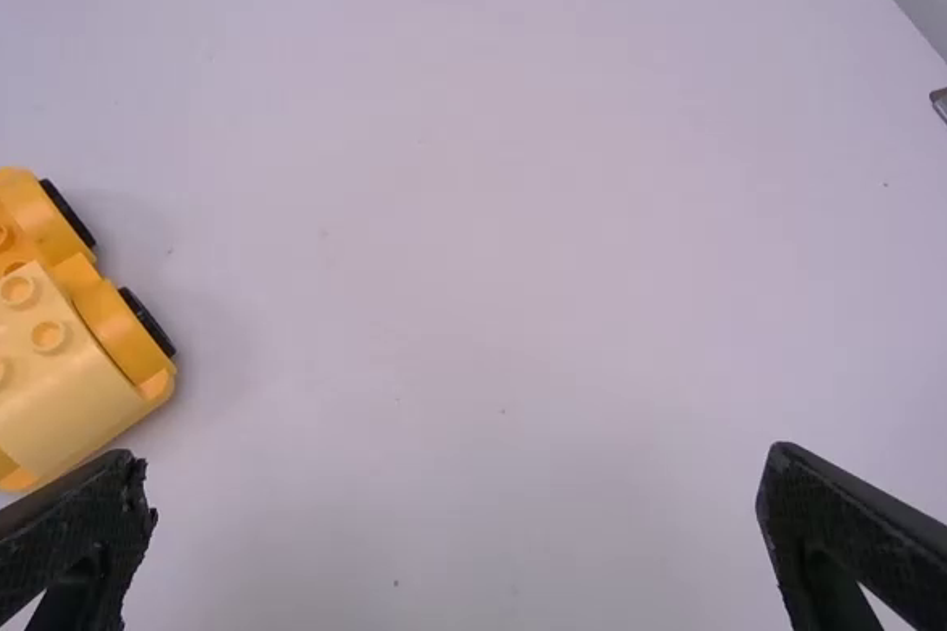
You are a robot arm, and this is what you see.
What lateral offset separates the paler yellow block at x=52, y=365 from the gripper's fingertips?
Left 106 millimeters.
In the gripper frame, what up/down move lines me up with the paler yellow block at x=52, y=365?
Down 27 millimeters.
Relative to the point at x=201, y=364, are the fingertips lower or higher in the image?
Lower.
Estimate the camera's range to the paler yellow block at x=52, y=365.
166 millimeters.
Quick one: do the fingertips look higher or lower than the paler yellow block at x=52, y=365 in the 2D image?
Lower.
